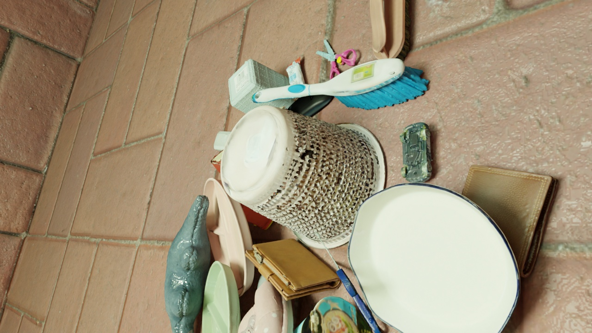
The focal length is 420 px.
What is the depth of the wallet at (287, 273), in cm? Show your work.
Edge pixels: (245, 252), (340, 283)
Physical size parallel to the image plane ~ 16.1 cm
Size in pixels = sqrt((340 - 245)**2 + (283 - 252)**2) = 100 px
Depth = focal length * physical size / size in pixels = 420 * 16.1 / 100 = 67.6 cm
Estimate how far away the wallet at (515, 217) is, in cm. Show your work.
Edge pixels: (551, 176), (522, 277)
Physical size parallel to the image plane ~ 12.7 cm
Size in pixels = sqrt((551 - 522)**2 + (277 - 176)**2) = 105 px
Depth = focal length * physical size / size in pixels = 420 * 12.7 / 105 = 50.8 cm
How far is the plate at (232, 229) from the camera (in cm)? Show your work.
Edge pixels: (216, 179), (240, 295)
Physical size parallel to the image plane ~ 22.6 cm
Size in pixels = sqrt((240 - 216)**2 + (295 - 179)**2) = 118 px
Depth = focal length * physical size / size in pixels = 420 * 22.6 / 118 = 80.4 cm
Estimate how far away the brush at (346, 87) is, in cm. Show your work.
Edge pixels: (260, 102), (413, 68)
Physical size parallel to the image plane ~ 27.1 cm
Size in pixels = sqrt((413 - 260)**2 + (102 - 68)**2) = 157 px
Depth = focal length * physical size / size in pixels = 420 * 27.1 / 157 = 72.5 cm
